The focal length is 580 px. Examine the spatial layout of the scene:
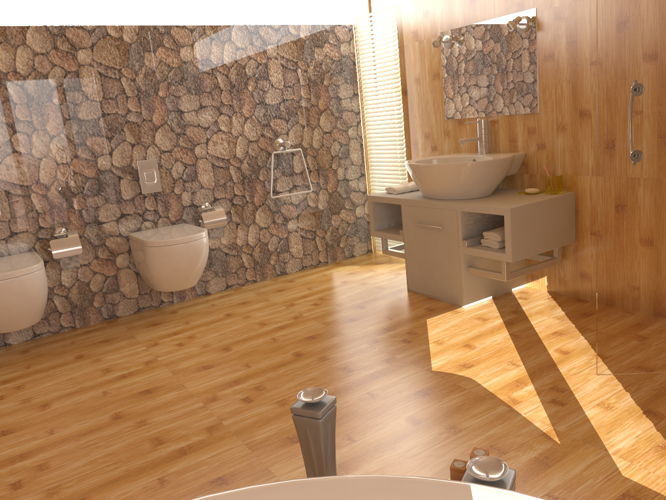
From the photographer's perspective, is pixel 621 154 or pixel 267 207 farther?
pixel 267 207

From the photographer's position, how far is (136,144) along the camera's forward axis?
3482 millimetres

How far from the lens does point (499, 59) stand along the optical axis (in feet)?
10.5

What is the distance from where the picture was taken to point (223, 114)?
3.75 m

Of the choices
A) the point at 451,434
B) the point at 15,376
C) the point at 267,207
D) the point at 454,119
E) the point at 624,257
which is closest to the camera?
the point at 451,434

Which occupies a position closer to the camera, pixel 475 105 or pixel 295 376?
pixel 295 376

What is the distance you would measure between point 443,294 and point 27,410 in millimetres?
2119

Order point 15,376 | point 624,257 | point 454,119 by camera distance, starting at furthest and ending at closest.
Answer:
point 454,119
point 15,376
point 624,257

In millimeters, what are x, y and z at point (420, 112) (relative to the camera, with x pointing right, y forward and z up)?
(581, 3830, 911)

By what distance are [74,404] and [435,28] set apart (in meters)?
2.88

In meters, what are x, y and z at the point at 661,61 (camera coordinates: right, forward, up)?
(1.08, 1.91, 0.62)

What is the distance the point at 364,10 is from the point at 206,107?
1.44 meters

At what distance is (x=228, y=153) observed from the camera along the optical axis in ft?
12.5

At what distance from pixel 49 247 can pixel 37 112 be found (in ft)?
2.46

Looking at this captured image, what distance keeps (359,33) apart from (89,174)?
216 centimetres

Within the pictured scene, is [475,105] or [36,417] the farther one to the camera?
[475,105]

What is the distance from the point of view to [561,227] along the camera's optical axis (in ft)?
9.73

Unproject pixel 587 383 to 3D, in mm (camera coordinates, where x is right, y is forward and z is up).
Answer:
(960, 2185, -503)

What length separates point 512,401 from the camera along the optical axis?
2.11m

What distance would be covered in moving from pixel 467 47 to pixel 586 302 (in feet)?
5.23

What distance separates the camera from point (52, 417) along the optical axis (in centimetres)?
235

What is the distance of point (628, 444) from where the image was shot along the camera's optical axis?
1786mm

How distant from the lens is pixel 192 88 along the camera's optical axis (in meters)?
3.62
